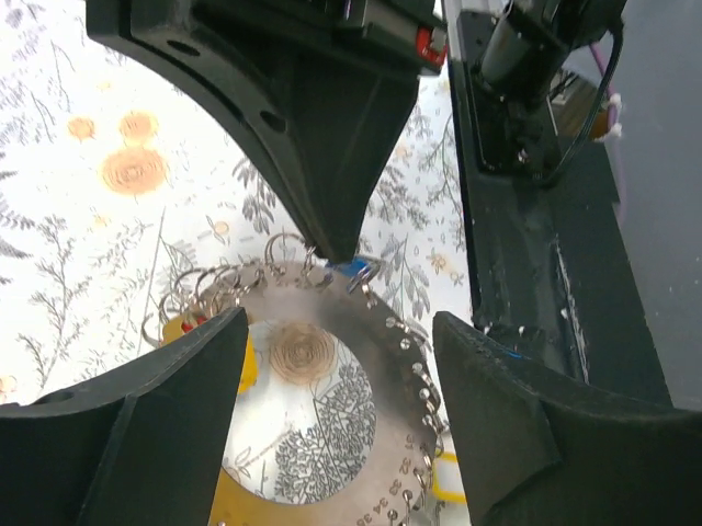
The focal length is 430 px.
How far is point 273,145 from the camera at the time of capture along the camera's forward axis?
0.460 feet

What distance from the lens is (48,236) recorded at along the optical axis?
26.6 centimetres

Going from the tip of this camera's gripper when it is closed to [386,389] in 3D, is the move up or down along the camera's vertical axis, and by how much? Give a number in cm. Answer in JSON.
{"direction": "down", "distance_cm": 3.6}

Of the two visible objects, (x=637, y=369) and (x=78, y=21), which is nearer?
(x=637, y=369)

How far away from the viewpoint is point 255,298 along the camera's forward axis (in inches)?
7.92

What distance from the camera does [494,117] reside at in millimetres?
355

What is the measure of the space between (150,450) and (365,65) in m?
0.12

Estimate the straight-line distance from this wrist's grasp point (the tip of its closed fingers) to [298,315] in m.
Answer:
0.05

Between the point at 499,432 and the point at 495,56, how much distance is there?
0.34 m

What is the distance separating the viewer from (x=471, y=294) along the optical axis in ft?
0.94

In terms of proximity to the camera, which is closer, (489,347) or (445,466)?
(489,347)

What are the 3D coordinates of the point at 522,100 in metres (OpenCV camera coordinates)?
(0.152, -0.140, 0.359)

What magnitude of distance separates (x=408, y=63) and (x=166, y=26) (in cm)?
8.1

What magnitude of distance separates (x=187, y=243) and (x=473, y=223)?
200 millimetres

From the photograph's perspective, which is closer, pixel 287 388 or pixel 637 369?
pixel 287 388

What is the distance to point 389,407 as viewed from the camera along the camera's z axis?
0.19 metres

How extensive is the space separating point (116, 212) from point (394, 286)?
188 mm

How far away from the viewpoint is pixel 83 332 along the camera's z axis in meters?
0.24

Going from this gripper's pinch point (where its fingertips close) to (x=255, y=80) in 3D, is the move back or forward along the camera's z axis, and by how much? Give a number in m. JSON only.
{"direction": "back", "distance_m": 0.036}

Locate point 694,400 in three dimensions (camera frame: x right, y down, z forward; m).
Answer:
(0.224, 0.085, 0.271)

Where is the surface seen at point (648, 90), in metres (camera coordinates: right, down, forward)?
(0.294, -0.170, 0.408)

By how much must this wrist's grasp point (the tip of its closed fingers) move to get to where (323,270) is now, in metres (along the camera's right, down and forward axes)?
(-0.007, -0.017, 0.044)

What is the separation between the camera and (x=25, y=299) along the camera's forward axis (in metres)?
0.25

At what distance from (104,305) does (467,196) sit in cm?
25.7

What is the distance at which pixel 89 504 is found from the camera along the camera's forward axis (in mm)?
62

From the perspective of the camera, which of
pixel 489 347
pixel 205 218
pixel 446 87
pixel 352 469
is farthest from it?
pixel 446 87

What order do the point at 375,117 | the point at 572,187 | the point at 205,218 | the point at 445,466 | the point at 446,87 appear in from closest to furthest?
1. the point at 375,117
2. the point at 445,466
3. the point at 205,218
4. the point at 572,187
5. the point at 446,87
